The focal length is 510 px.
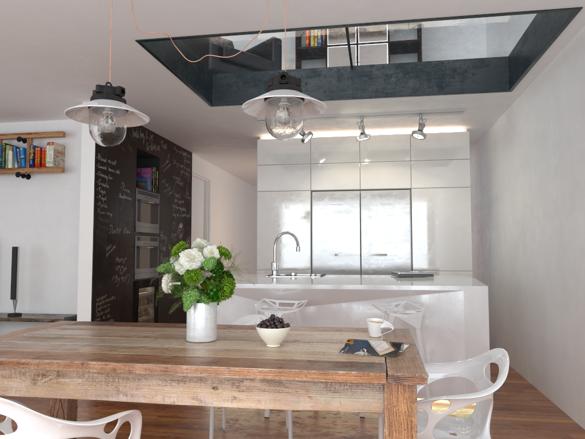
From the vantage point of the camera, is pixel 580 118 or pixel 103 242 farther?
pixel 103 242

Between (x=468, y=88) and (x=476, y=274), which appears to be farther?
(x=476, y=274)

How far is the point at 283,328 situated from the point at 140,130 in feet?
13.6

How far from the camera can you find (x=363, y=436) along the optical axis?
10.1ft

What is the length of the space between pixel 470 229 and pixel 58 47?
429 centimetres

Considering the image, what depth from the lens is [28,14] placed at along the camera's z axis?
9.73 feet

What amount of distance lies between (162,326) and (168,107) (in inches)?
111

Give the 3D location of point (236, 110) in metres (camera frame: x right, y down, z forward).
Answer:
(-0.55, -1.07, 4.96)

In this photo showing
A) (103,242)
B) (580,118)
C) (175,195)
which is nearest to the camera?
(580,118)

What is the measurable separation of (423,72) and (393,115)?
0.66m

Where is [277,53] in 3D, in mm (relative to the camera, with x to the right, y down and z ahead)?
(-129, -1416, 4323)

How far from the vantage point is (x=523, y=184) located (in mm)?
4445

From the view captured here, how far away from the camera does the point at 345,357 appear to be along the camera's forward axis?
6.06 ft

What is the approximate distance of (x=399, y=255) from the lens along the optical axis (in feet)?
18.5

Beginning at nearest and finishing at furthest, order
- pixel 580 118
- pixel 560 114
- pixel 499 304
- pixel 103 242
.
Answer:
pixel 580 118
pixel 560 114
pixel 103 242
pixel 499 304

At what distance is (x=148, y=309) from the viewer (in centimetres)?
568

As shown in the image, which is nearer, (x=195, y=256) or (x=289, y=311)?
(x=195, y=256)

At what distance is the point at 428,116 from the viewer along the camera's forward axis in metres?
5.20

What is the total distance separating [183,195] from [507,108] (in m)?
4.06

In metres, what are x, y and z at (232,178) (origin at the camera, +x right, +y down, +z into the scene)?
(-1.08, -0.74, 9.13)

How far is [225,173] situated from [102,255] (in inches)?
164

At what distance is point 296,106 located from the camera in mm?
2156

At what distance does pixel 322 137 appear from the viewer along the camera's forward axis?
585cm
